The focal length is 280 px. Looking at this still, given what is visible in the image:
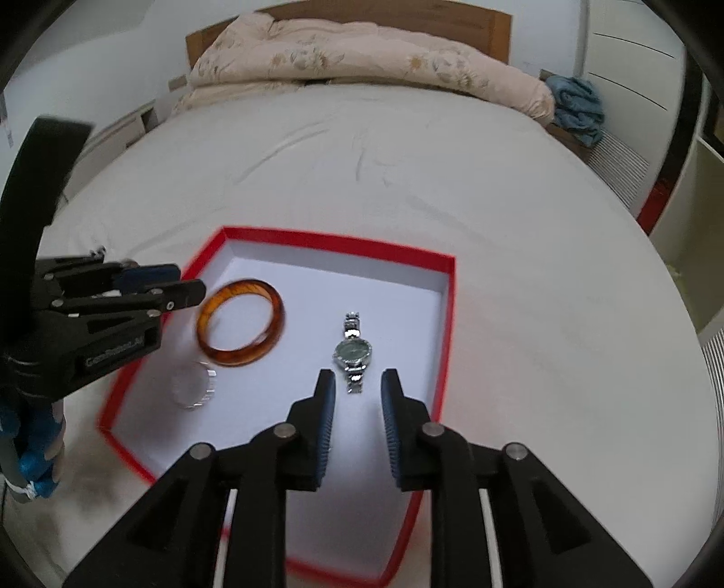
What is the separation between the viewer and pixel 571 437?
141mm

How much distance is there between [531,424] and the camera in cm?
15.2

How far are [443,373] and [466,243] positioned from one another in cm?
16.4

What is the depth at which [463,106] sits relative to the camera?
0.661 m

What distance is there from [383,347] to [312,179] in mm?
259

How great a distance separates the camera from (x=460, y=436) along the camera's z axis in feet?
0.244

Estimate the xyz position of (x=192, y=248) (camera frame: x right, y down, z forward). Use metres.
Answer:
(-0.184, -0.062, 0.266)

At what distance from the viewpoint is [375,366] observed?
180 mm

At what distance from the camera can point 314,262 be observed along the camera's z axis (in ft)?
0.741

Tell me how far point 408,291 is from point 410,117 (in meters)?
0.546

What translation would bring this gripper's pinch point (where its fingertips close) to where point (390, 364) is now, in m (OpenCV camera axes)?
(0.020, 0.003, 0.050)

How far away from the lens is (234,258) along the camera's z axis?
9.58 inches

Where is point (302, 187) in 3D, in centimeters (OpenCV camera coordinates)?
(-7.2, -15.0, 32.9)

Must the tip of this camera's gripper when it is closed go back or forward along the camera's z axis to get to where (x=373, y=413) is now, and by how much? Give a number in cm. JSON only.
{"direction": "forward", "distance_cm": 3.1}

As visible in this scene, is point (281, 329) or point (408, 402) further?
point (281, 329)

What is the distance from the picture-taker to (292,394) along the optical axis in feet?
0.559

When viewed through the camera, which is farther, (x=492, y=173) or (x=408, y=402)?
(x=492, y=173)

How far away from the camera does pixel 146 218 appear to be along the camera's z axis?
12.63 inches

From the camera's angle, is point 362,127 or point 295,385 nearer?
point 295,385

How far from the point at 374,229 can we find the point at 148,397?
10.17 inches

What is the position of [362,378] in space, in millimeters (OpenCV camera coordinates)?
(3, 48, 174)

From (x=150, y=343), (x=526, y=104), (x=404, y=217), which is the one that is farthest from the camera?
(x=526, y=104)

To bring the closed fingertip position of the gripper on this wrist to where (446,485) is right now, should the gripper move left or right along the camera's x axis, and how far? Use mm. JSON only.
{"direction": "right", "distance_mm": 21}

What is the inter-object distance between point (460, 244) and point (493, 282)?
54mm

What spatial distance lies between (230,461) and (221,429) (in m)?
0.106

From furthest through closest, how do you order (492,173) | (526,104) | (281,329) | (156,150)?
(526,104) → (156,150) → (492,173) → (281,329)

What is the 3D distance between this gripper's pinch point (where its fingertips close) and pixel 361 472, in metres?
0.061
